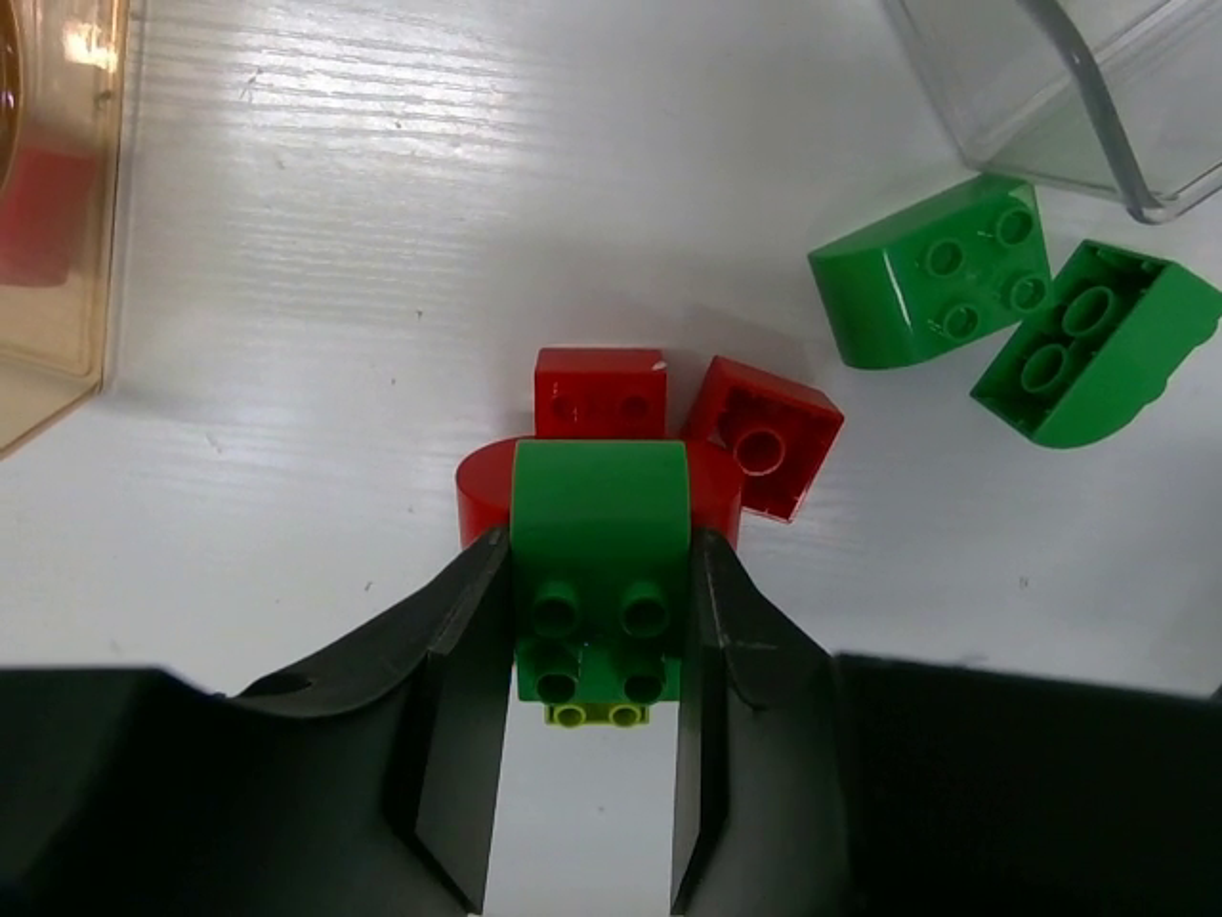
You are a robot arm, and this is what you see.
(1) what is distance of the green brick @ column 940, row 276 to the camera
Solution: The camera is 0.168 metres from the green brick @ column 940, row 276.
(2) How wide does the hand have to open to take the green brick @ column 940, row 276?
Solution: About 0.035 metres, judging by the image.
